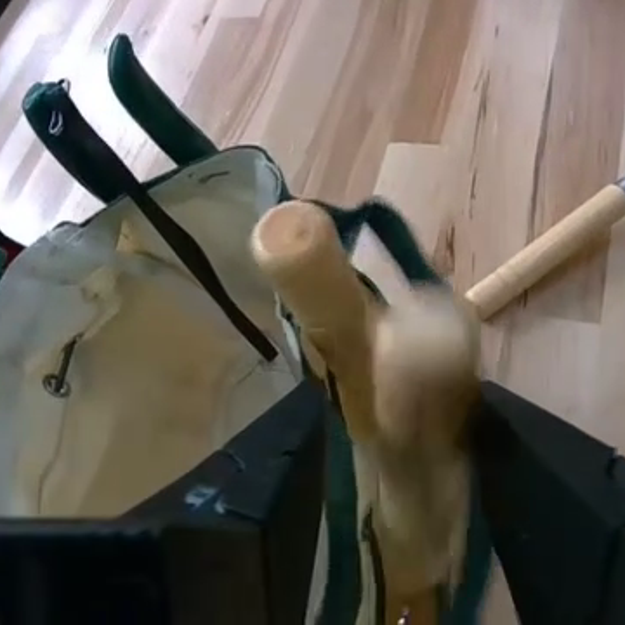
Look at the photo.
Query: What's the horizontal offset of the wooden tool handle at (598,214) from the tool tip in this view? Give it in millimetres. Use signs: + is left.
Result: -114
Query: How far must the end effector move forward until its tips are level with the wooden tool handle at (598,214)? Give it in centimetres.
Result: 18.2
